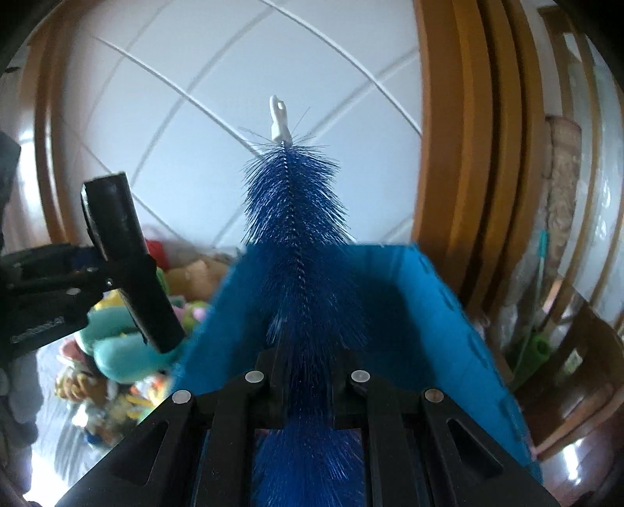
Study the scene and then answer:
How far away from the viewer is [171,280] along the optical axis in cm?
73.9

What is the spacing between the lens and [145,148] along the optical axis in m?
0.645

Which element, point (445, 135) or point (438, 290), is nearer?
point (438, 290)

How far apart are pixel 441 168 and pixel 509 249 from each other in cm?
42.2

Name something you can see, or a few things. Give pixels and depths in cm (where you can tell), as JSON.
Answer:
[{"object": "dark wooden chair", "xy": [577, 374]}, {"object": "black roll", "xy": [127, 257]}, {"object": "open blue bin", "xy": [436, 312], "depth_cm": 37.2}]

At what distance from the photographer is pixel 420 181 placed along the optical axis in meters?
0.617

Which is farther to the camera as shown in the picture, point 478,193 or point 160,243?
point 160,243

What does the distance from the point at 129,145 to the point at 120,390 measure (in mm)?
825

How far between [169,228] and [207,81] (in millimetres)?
553

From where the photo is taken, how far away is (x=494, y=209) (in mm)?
568

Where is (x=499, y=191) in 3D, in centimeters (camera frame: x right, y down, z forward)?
(60.5, -23.3, 53.8)

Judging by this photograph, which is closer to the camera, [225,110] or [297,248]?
[297,248]

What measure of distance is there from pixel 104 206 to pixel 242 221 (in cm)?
72.4

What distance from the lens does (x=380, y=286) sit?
602 millimetres

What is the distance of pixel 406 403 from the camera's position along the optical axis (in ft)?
0.214

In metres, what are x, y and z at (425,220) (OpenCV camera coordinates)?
(0.364, -0.139, 0.655)

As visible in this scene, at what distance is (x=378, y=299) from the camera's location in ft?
1.988

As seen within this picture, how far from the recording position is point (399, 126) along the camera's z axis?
623 millimetres
